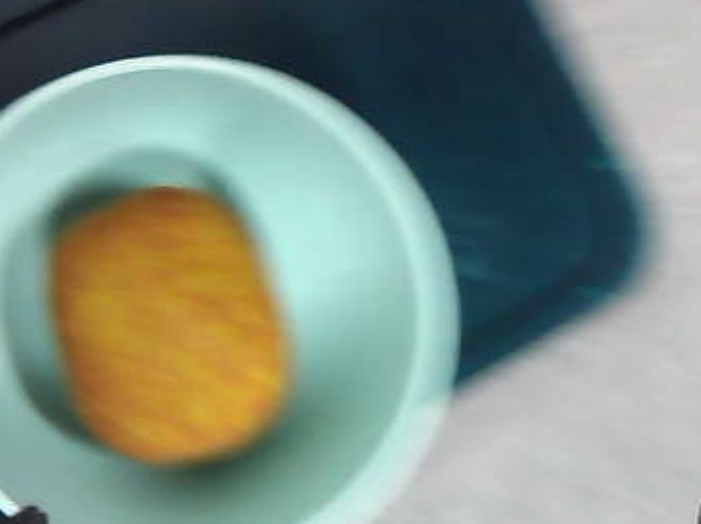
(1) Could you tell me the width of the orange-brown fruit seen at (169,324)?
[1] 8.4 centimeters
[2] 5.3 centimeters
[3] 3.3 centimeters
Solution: [2] 5.3 centimeters
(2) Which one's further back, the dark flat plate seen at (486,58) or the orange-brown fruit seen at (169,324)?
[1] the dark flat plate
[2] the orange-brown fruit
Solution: [1] the dark flat plate
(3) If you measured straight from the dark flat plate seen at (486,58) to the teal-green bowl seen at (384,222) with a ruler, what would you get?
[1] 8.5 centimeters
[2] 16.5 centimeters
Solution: [1] 8.5 centimeters
